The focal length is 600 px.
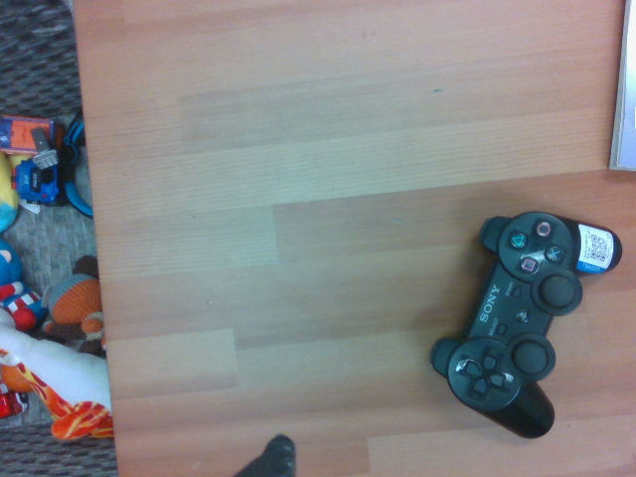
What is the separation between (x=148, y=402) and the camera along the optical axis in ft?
1.461

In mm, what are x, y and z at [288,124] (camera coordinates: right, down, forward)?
(-23, -80, 444)

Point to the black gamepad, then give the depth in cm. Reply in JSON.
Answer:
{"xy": [522, 322], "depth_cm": 38.9}

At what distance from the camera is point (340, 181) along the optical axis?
0.441 meters

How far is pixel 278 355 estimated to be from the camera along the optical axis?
44.0 centimetres

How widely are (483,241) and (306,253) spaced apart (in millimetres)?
125

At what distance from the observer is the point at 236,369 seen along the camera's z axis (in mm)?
442

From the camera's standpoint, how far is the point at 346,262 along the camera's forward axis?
1.441 ft

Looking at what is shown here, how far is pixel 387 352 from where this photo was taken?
0.437 m

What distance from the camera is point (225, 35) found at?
1.468 ft

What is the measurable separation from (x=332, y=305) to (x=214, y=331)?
0.089 m

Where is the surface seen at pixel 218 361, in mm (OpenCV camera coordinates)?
(-74, 94, 443)

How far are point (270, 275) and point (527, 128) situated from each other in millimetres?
213

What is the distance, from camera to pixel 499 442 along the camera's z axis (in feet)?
1.417

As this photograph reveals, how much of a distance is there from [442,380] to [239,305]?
156 millimetres
